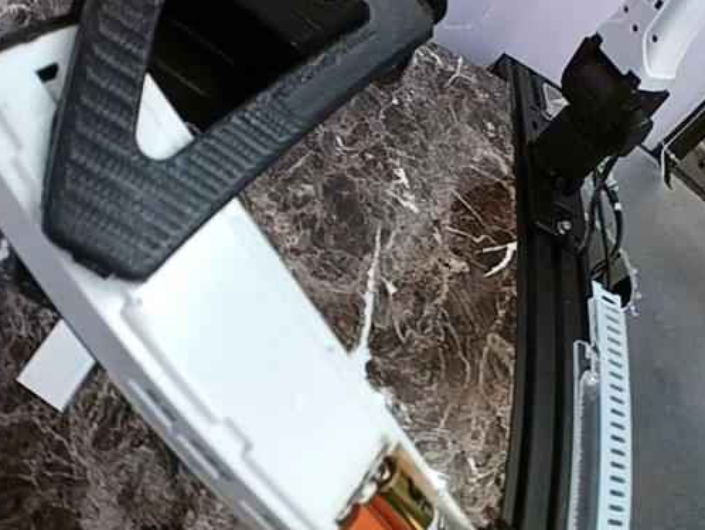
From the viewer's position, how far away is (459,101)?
47.2 centimetres

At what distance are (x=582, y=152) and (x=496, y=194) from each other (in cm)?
9.9

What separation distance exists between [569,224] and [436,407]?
0.758 ft

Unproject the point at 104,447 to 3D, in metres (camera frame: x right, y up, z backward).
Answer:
(-0.118, -0.086, -0.199)

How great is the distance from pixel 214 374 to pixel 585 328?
0.375 meters

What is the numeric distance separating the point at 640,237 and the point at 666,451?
243mm

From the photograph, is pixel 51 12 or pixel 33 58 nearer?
pixel 33 58

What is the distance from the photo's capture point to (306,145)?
1.161 ft

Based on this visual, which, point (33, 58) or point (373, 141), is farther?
point (373, 141)

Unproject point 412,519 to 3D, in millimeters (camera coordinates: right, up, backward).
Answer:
(12, -47, -82)

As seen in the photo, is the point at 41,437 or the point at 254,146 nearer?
the point at 254,146

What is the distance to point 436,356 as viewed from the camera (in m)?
0.299

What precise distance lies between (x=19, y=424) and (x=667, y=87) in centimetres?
49.5

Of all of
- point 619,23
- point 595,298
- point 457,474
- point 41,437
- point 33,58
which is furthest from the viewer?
point 595,298

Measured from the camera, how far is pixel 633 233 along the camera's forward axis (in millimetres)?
479

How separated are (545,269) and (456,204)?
0.307 feet

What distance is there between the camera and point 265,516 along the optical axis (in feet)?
0.219

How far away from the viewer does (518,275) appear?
14.49 inches

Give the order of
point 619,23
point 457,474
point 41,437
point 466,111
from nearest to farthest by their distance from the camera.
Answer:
point 41,437 → point 457,474 → point 619,23 → point 466,111

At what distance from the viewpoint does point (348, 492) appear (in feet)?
0.243

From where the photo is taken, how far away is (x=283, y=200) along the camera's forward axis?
31.7cm

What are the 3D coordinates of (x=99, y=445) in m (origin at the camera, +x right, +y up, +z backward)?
(-0.120, -0.085, -0.198)

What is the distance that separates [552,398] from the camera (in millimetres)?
317
